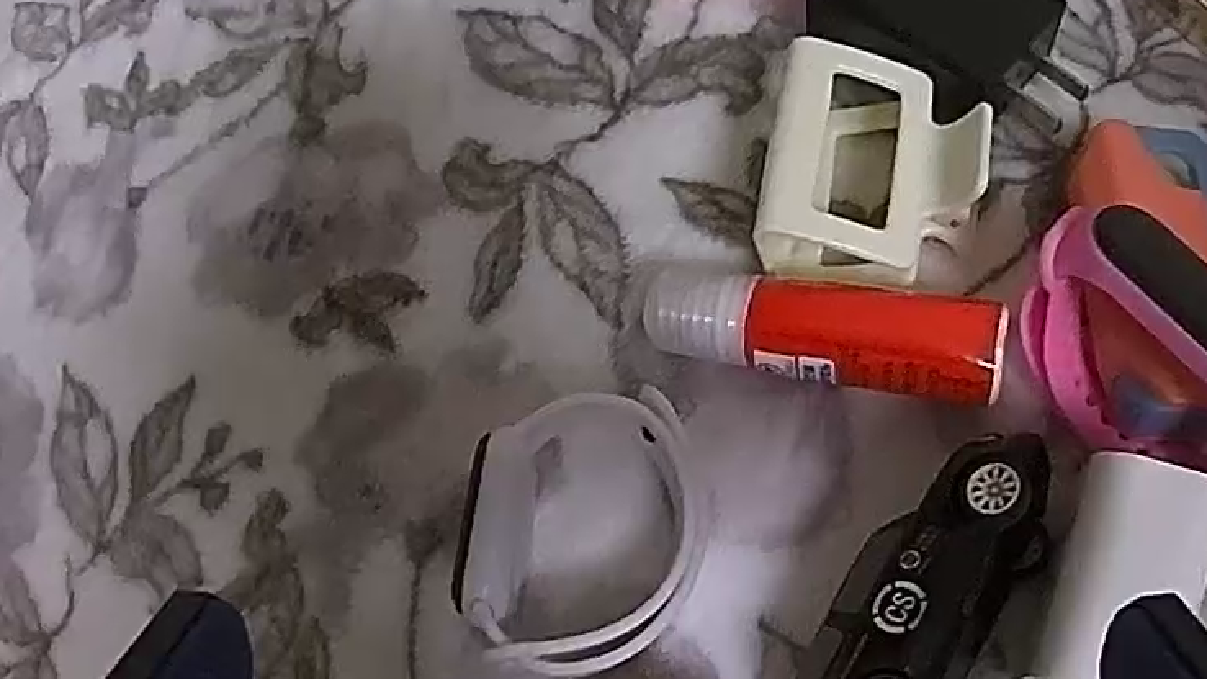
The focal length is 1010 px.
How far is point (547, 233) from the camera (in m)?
0.244
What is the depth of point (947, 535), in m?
0.174
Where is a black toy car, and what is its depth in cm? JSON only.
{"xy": [880, 678], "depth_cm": 16.4}
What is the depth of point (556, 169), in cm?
25.1
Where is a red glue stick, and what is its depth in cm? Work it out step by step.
Position in the image: (924, 346)
Edge pixels: (643, 307), (1005, 356)
Size in pixels = sqrt((1005 - 643)^2 + (356 - 307)^2) = 365 px
True size: about 7.7 cm
Depth = focal length * true size / size in pixels = 1010 * 7.7 / 365 = 21.3 cm
